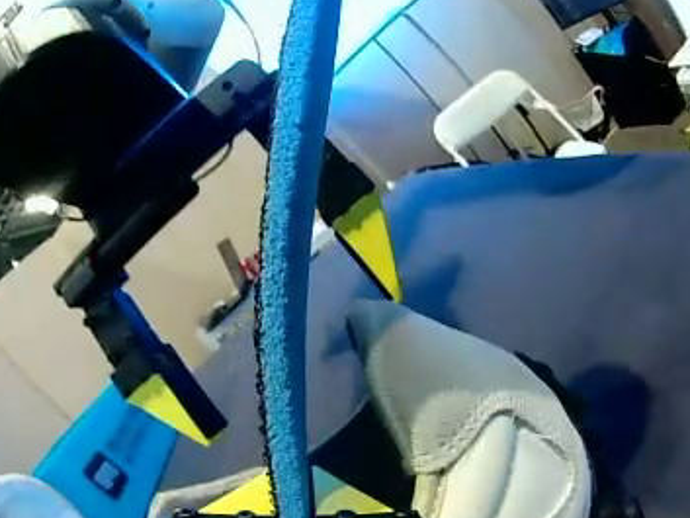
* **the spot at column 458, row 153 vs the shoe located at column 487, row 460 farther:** spot at column 458, row 153
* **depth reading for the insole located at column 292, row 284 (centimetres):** 6.7
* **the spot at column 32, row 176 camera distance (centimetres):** 11.5
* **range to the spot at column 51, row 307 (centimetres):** 211.8
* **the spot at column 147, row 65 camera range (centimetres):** 12.2
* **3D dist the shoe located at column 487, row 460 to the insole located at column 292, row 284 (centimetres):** 5.5
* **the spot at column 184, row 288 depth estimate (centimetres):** 239.4
